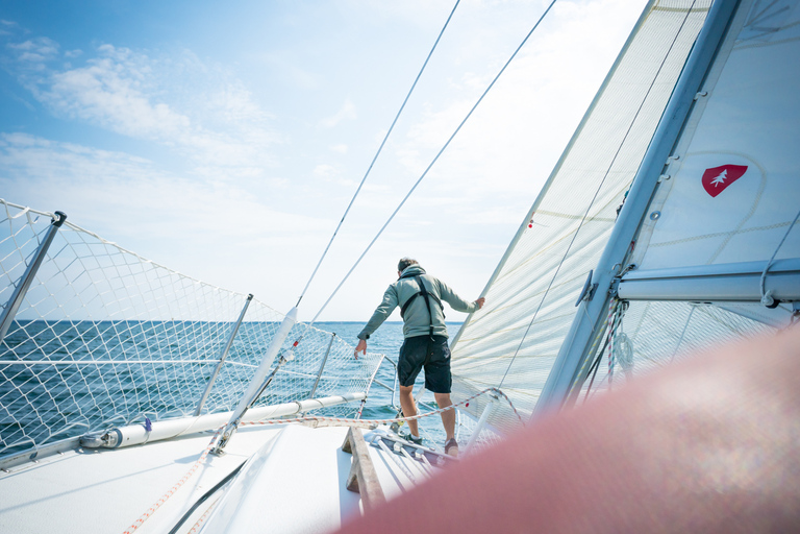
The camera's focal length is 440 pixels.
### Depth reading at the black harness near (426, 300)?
Around 364cm.

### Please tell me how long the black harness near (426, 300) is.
Roughly 57cm.

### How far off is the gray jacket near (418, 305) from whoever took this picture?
Its depth is about 364cm.

